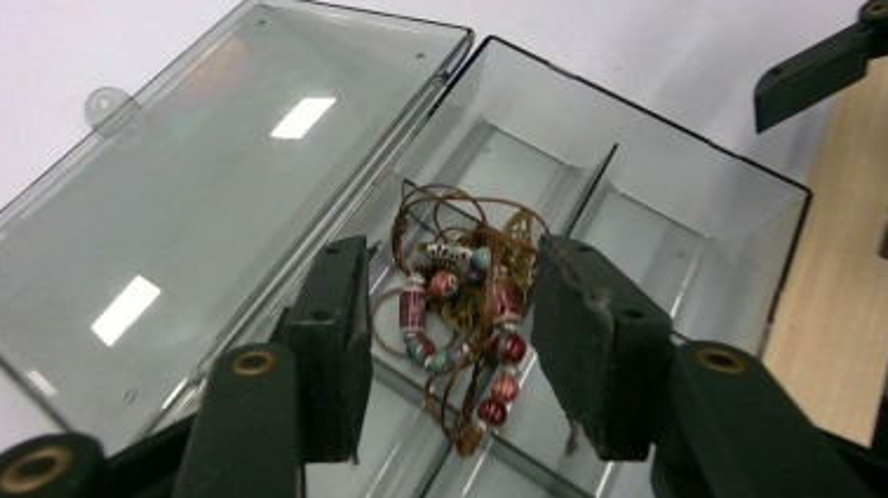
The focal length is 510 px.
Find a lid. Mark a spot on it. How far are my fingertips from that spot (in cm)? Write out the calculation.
Where the fingertips would meet: at (457, 273), depth ≈ 11.4 cm
Lid: at (151, 245), depth ≈ 19.8 cm
Ahead = object depth - fingertip depth = 19.8 - 11.4 = 8.4 cm
Right of the fingertips ≈ -11.2 cm
Down from the fingertips ≈ -0.5 cm
Straight-line distance = √(ahead² + right² + down²) = √(8.4² + (-11.2)² + (-0.5)²) = 14.0 cm
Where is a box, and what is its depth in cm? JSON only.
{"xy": [325, 106], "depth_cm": 23.3}
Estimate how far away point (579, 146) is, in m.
0.208
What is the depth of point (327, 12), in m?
0.260
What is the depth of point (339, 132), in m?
0.227
